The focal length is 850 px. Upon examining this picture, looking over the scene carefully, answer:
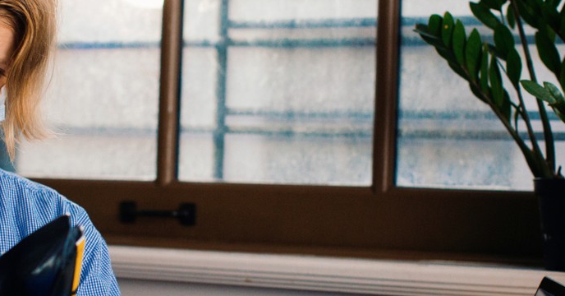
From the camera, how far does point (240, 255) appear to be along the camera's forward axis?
4.70ft

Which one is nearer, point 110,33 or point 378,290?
point 378,290

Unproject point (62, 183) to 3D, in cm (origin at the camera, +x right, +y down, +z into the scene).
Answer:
(-45, 7, 171)

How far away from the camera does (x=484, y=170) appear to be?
153 cm

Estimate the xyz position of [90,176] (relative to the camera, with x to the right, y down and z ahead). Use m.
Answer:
(-0.40, 0.06, 1.73)

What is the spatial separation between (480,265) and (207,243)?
499 millimetres

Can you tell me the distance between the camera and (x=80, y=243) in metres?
0.74

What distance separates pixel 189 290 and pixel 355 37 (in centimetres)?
56

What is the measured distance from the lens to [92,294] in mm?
1058

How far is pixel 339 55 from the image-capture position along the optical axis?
5.28 feet

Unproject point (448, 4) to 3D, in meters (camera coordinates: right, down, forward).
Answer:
(0.30, -0.26, 1.57)

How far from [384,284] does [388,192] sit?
256 millimetres

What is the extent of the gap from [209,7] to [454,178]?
58 cm

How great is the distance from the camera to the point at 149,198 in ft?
5.42

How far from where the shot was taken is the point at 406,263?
1.37 meters

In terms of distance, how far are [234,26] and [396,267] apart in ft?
1.98

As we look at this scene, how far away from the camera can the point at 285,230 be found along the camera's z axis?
158 cm

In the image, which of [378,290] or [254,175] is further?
[254,175]

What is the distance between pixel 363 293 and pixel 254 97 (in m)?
0.48

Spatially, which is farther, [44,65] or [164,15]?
[164,15]

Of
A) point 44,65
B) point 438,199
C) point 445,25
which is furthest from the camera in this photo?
point 438,199

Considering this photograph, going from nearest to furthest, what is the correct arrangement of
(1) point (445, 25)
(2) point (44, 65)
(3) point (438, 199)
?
(2) point (44, 65), (1) point (445, 25), (3) point (438, 199)

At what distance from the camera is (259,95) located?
1.65 metres
